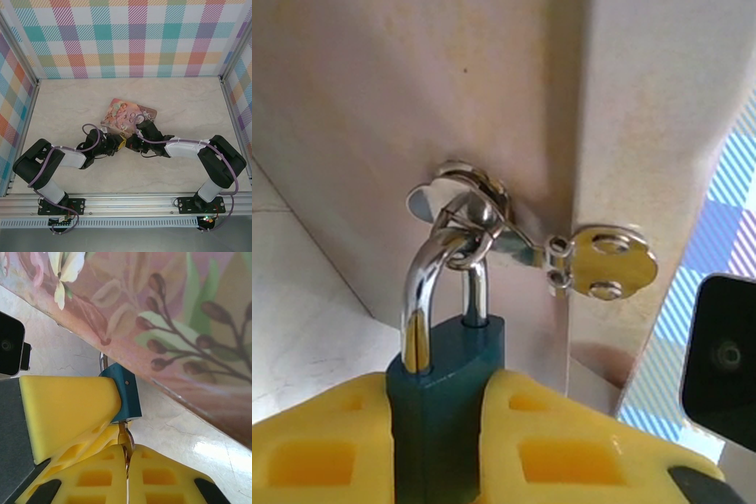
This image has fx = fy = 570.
To get the padlock @ (441, 390) straight ahead of the gripper, up or down in its camera view?
A: down
B: up

B

